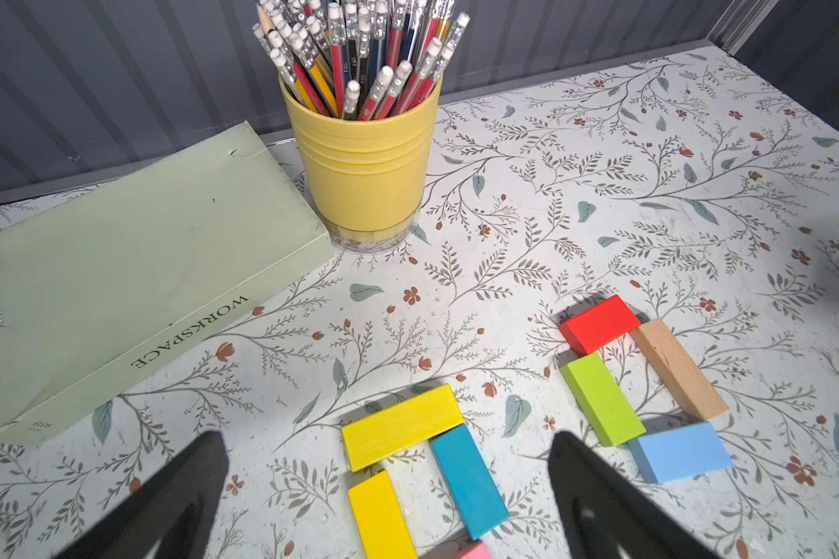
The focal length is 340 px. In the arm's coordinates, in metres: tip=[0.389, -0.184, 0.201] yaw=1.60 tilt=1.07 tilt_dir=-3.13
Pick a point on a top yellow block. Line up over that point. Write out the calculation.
Top yellow block: pixel (424, 416)
Spot straight below the gripper: (380, 478)
Error right in the image ≈ 0.033 m
Error up in the image ≈ 0.038 m
Image right, in the arm's axes = (cos(yaw), sin(yaw)) = (cos(1.60), sin(1.60)) = (-0.029, 1.000)
Image up, in the arm's axes = (-sin(yaw), cos(yaw)) = (-1.000, -0.029)
Move = error right * image right + error up * image up = 0.033 * (-0.029, 1.000) + 0.038 * (-1.000, -0.029) = (-0.039, 0.032) m
Target = tip + move = (0.389, -0.184) + (-0.039, 0.032) = (0.350, -0.152) m
Length of the move = sqrt((-0.039)^2 + 0.032^2) = 0.050 m
Lined up already (within 0.02 m)? 0.050 >= 0.02, so no
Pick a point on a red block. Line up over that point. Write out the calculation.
Red block: pixel (610, 319)
Spot straight below the gripper: (380, 478)
Error right in the image ≈ 0.200 m
Error up in the image ≈ 0.110 m
Image right, in the arm's axes = (cos(yaw), sin(yaw)) = (cos(1.60), sin(1.60)) = (-0.029, 1.000)
Image up, in the arm's axes = (-sin(yaw), cos(yaw)) = (-1.000, -0.029)
Move = error right * image right + error up * image up = 0.200 * (-0.029, 1.000) + 0.110 * (-1.000, -0.029) = (-0.116, 0.197) m
Target = tip + move = (0.389, -0.184) + (-0.116, 0.197) = (0.273, 0.013) m
Length of the move = sqrt((-0.116)^2 + 0.197^2) = 0.229 m
Lined up already (within 0.02 m)? 0.229 >= 0.02, so no
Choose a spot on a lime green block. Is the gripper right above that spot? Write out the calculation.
Lime green block: pixel (607, 408)
Spot straight below the gripper: (380, 478)
Error right in the image ≈ 0.174 m
Error up in the image ≈ 0.043 m
Image right, in the arm's axes = (cos(yaw), sin(yaw)) = (cos(1.60), sin(1.60)) = (-0.029, 1.000)
Image up, in the arm's axes = (-sin(yaw), cos(yaw)) = (-1.000, -0.029)
Move = error right * image right + error up * image up = 0.174 * (-0.029, 1.000) + 0.043 * (-1.000, -0.029) = (-0.048, 0.173) m
Target = tip + move = (0.389, -0.184) + (-0.048, 0.173) = (0.341, -0.011) m
Length of the move = sqrt((-0.048)^2 + 0.173^2) = 0.180 m
Lined up (within 0.02 m)? 0.180 >= 0.02, so no
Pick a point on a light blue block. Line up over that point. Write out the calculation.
Light blue block: pixel (685, 452)
Spot straight below the gripper: (380, 478)
Error right in the image ≈ 0.222 m
Error up in the image ≈ 0.015 m
Image right, in the arm's axes = (cos(yaw), sin(yaw)) = (cos(1.60), sin(1.60)) = (-0.029, 1.000)
Image up, in the arm's axes = (-sin(yaw), cos(yaw)) = (-1.000, -0.029)
Move = error right * image right + error up * image up = 0.222 * (-0.029, 1.000) + 0.015 * (-1.000, -0.029) = (-0.021, 0.222) m
Target = tip + move = (0.389, -0.184) + (-0.021, 0.222) = (0.368, 0.038) m
Length of the move = sqrt((-0.021)^2 + 0.222^2) = 0.223 m
Lined up already (within 0.02 m)? 0.223 >= 0.02, so no
